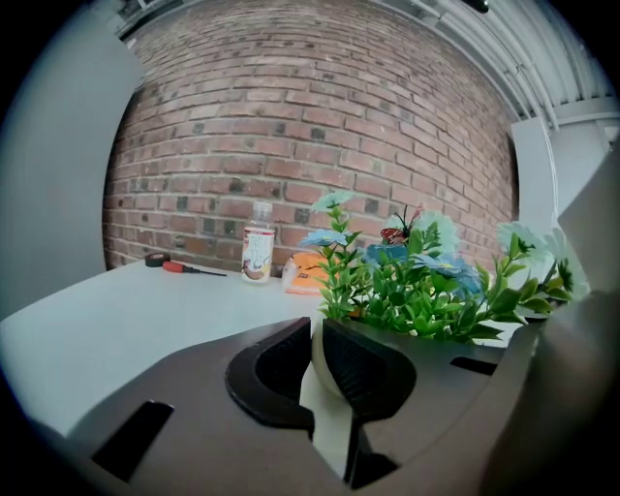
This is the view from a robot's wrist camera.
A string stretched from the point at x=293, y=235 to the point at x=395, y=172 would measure 14 inches.
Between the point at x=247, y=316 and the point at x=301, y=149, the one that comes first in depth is the point at x=247, y=316.
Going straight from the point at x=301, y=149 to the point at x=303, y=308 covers 15 inches.
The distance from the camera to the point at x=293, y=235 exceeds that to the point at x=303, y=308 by 5 inches.
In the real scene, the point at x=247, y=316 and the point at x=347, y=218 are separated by 13 inches, point to point.
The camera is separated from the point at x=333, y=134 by 14 inches.
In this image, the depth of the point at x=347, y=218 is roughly 16 inches.
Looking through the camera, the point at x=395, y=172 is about 15 inches away.
